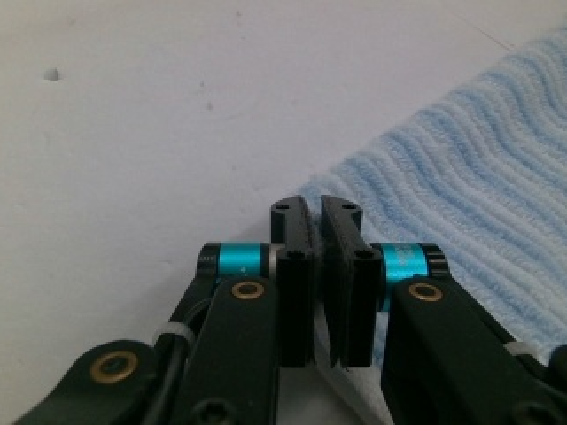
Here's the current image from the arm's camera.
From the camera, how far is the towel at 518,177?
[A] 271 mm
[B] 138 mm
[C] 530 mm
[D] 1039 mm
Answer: B
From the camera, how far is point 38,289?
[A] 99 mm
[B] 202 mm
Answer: A
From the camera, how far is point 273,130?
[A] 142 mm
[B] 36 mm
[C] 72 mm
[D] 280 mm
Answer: A
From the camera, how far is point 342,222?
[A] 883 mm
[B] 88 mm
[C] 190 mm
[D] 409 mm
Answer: B
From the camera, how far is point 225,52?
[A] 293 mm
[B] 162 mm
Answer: B
